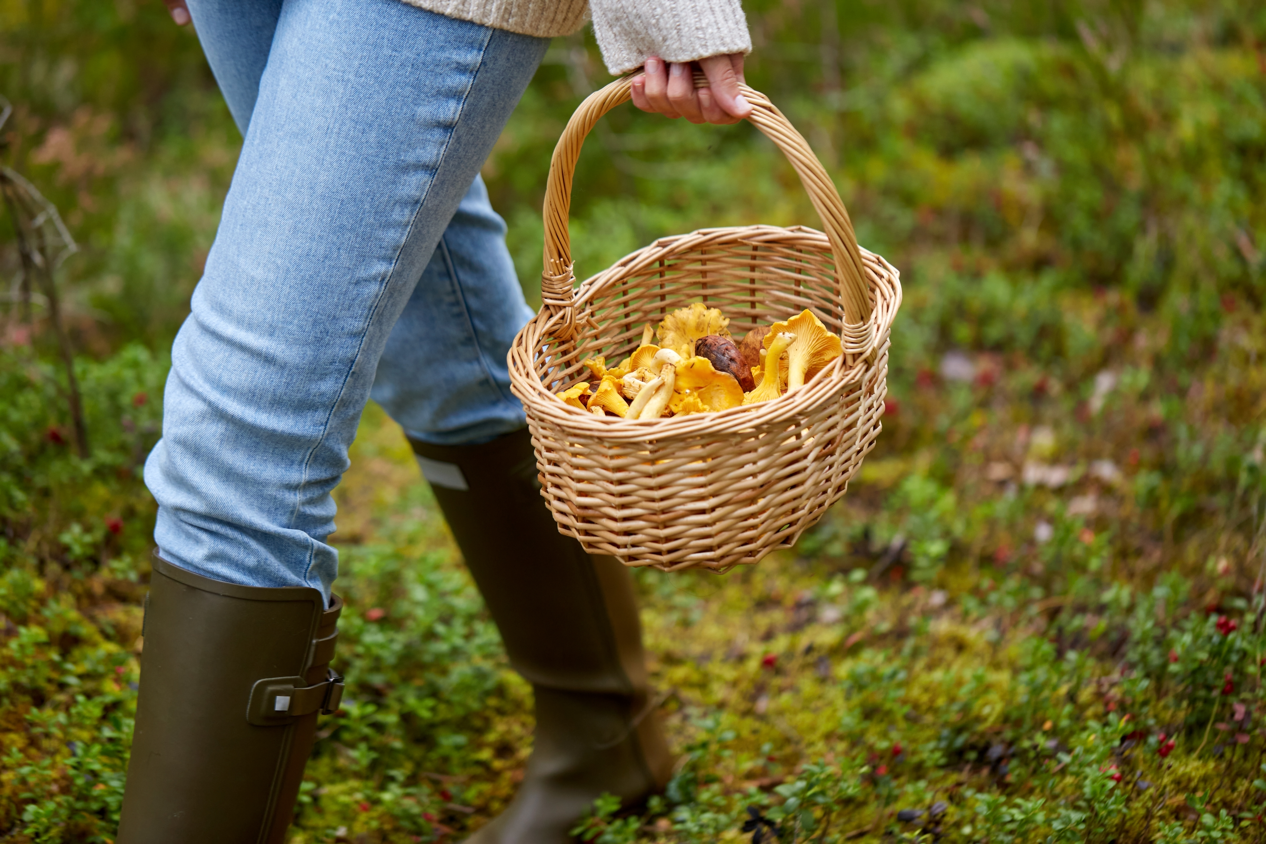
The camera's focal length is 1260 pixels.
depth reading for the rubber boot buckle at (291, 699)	94.9 centimeters
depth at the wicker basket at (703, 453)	85.8 centimeters
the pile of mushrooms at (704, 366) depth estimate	94.0 centimeters
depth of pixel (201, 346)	88.2 centimeters
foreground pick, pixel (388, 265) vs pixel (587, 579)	Pixel (388, 265)
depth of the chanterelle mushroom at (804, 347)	95.7 centimeters
